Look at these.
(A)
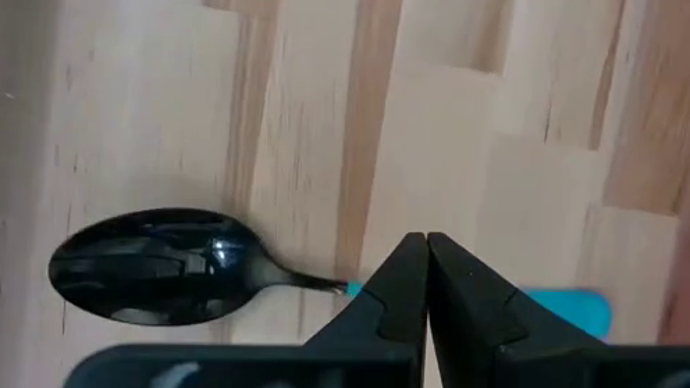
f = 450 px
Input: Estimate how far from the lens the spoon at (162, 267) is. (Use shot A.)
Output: 15.2 centimetres.
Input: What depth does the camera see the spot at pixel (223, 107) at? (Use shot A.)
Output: 16.6 centimetres.
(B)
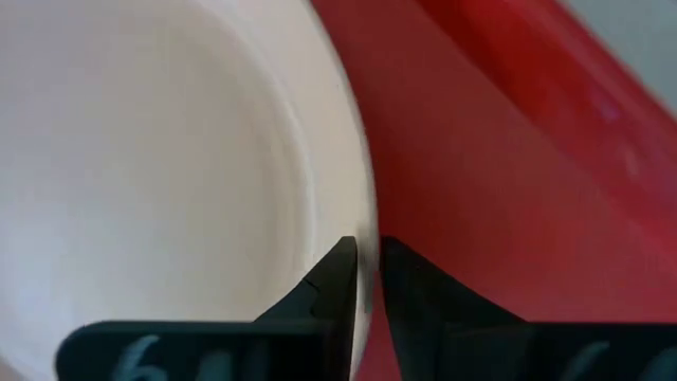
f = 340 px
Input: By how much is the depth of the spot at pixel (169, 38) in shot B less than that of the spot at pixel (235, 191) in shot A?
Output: 3.5 centimetres.
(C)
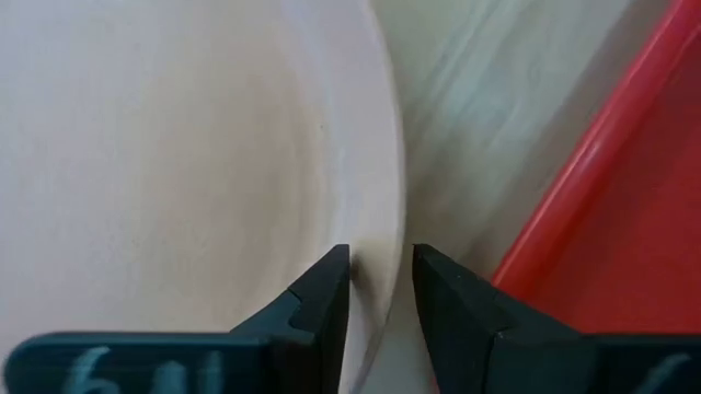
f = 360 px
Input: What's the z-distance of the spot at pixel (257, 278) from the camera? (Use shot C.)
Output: 12.2 centimetres.
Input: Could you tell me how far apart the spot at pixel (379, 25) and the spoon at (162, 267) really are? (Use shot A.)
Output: 11.3 centimetres.
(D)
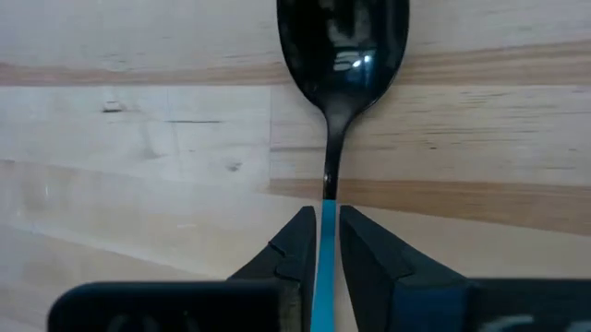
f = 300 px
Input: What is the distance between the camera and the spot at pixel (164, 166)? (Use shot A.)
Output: 16.7 centimetres.
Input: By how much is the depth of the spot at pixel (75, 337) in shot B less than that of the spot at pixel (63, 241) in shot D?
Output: 14.2 centimetres.
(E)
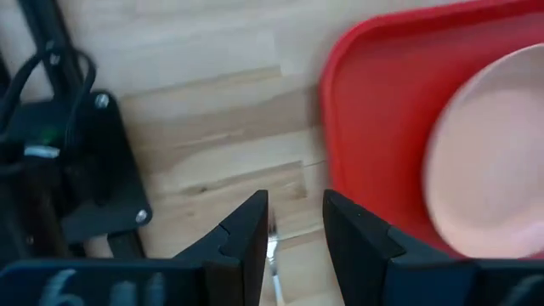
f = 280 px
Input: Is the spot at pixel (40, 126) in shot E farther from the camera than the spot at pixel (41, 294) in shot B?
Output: Yes.
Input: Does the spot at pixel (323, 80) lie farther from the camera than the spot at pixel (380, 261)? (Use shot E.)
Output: Yes.
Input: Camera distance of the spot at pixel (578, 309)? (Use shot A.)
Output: 18.1 centimetres.
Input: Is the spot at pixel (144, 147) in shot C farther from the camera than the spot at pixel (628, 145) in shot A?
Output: No.
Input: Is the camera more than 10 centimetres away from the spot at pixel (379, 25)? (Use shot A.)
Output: Yes.
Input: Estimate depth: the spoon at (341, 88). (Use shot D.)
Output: 10.0 centimetres.
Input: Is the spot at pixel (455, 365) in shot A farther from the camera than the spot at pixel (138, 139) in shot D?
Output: No.
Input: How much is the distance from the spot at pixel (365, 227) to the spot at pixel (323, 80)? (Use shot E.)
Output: 20.7 centimetres.
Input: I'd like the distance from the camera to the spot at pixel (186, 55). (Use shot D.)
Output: 12.8 centimetres.
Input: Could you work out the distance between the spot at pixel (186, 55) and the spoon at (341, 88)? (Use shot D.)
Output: 7.1 centimetres.
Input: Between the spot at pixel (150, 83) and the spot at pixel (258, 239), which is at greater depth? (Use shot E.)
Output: The spot at pixel (150, 83).
